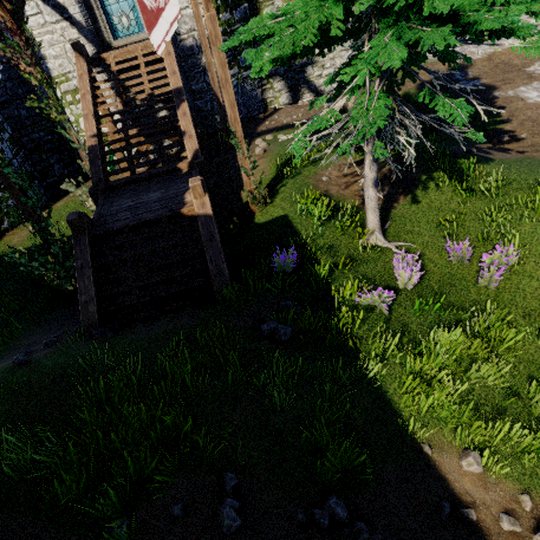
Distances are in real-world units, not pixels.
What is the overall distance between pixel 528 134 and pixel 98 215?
47.0 ft

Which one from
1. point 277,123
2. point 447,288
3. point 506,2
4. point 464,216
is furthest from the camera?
point 277,123

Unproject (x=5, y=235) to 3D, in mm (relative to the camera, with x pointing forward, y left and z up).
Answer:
(16183, 11653, 1478)

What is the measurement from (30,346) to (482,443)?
30.3 feet

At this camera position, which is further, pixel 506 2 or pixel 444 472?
pixel 506 2

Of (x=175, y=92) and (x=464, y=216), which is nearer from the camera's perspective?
(x=464, y=216)

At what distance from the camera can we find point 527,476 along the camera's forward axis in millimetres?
5315

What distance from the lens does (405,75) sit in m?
7.03

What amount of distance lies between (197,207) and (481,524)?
773cm

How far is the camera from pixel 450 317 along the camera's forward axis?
7439 mm

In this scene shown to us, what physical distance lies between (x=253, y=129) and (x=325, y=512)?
52.4ft

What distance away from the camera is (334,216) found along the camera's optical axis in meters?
10.4

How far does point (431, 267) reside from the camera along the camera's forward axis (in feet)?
28.9

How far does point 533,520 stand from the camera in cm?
493

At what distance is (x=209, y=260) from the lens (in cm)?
842

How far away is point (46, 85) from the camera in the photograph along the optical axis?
13.2m

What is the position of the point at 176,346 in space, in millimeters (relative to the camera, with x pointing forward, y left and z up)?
(6635, 1688, -1392)

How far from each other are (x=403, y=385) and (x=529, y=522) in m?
2.24

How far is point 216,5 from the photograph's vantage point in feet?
54.2

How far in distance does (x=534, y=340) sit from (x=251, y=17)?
18.4m

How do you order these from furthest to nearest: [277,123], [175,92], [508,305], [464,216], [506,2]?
[277,123], [175,92], [464,216], [508,305], [506,2]

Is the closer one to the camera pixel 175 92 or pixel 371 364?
pixel 371 364

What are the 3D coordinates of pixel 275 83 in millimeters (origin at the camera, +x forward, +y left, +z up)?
(20334, -242, 9590)
